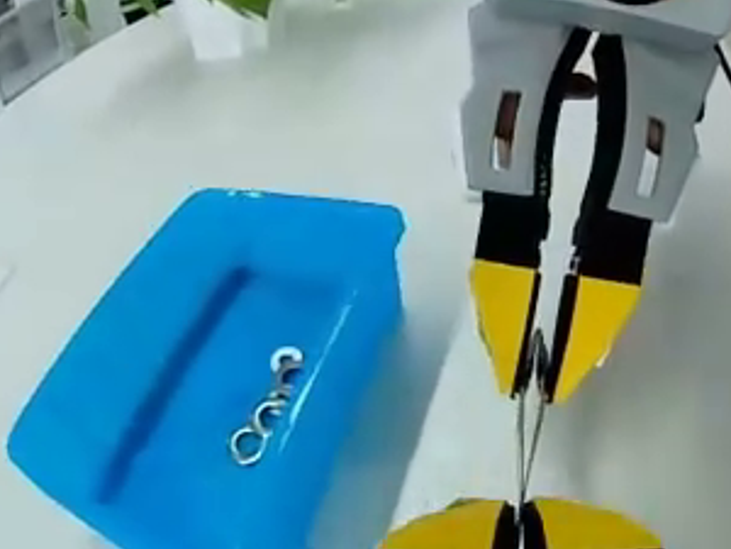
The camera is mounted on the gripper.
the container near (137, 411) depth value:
23 cm
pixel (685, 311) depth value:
22 cm
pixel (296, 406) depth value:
16 cm
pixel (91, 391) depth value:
21 cm
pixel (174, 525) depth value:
18 cm
